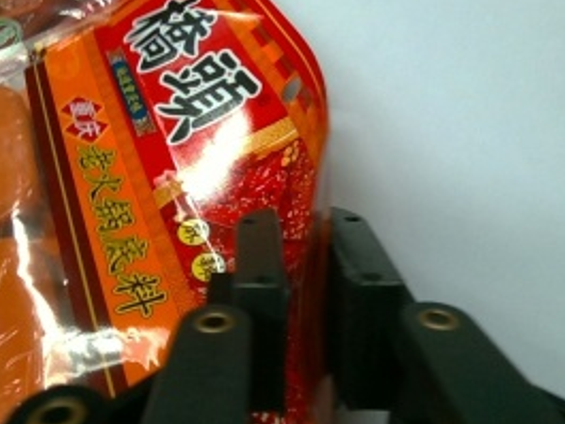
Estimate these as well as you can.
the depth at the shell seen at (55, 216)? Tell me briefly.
I can't spot any shell.

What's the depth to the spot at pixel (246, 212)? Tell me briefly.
The spot at pixel (246, 212) sits 10.1 cm from the camera.

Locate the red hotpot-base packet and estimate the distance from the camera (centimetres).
(180, 137), 12.2 cm

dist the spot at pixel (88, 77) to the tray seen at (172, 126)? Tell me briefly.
I don't see any tray in this image.

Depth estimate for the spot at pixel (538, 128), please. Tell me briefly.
From the lens, the spot at pixel (538, 128) is about 13.5 cm away.

